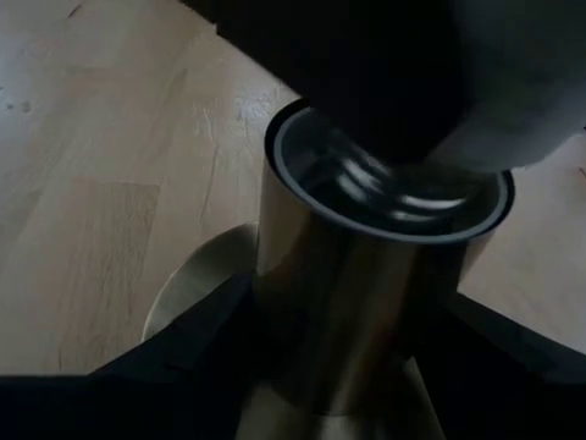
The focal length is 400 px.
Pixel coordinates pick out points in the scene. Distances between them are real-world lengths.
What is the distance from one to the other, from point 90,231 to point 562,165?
257 millimetres

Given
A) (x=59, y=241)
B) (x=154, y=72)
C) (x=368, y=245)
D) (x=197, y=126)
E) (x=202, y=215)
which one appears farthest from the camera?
(x=154, y=72)

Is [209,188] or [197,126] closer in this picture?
[209,188]

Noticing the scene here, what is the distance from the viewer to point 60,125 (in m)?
0.187

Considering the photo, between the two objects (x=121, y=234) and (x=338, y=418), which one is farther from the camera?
(x=121, y=234)

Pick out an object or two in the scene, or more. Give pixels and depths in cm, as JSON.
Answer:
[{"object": "socket tube", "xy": [353, 307], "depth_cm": 7.2}]

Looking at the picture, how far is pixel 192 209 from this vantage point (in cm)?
16.2

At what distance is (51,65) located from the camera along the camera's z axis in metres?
0.223

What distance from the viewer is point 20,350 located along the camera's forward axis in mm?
111

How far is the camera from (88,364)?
0.366ft

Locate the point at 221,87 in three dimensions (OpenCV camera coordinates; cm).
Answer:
(-4.3, -7.9, 23.7)

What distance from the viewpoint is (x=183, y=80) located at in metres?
0.235

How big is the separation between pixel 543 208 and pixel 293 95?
15.2 cm

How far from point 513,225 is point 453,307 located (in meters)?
0.128

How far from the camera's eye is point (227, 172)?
0.181 metres

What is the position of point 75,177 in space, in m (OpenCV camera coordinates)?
(-0.091, -0.017, 0.163)

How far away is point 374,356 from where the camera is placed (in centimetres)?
8.3

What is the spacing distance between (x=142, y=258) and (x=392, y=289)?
0.335ft
